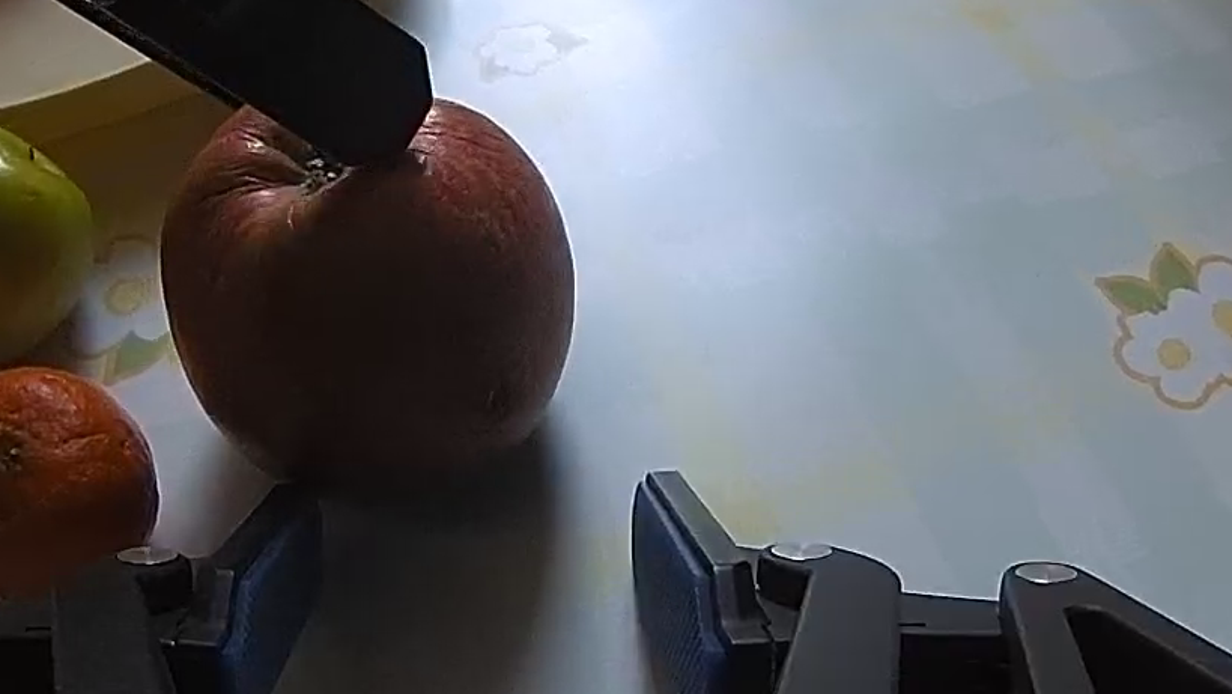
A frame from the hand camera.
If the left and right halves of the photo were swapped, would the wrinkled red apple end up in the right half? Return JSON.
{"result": "yes"}

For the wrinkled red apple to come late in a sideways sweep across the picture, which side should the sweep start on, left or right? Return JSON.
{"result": "right"}

